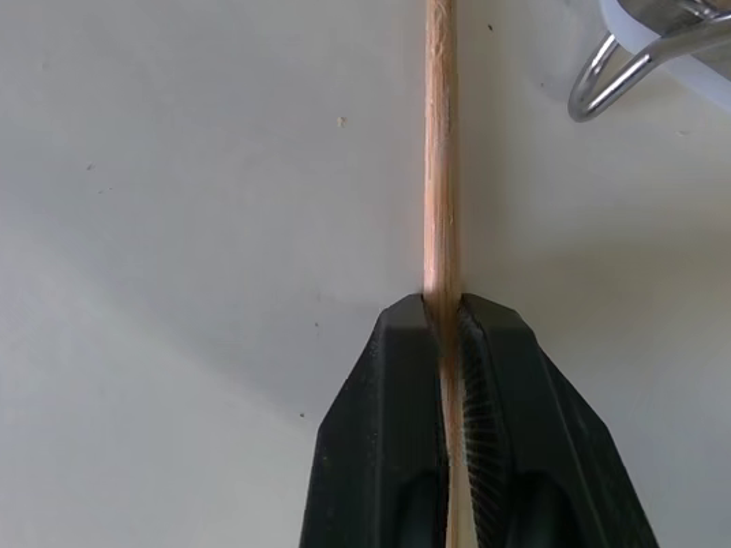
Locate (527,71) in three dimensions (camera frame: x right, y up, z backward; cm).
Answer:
(2.8, 3.5, -9.2)

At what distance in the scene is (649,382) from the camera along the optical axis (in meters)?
0.102

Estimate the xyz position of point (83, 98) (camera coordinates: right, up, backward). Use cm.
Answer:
(-4.7, 3.0, -9.2)

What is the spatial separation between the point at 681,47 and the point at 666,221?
0.111 ft

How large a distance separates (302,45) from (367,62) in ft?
0.037

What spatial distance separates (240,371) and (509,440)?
0.054 meters

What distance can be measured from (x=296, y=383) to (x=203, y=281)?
0.025 metres

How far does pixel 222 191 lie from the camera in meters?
0.095

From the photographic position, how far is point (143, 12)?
0.090 metres

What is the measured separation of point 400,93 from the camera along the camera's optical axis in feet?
0.303

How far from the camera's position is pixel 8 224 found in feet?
0.311

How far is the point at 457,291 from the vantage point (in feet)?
0.321

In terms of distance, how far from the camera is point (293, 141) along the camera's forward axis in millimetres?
93

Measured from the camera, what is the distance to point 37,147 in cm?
9.3

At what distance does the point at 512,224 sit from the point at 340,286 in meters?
0.033

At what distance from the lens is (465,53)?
91mm

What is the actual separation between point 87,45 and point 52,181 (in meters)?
0.024

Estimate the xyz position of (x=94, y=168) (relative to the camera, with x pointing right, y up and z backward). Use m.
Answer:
(-0.046, 0.018, -0.094)
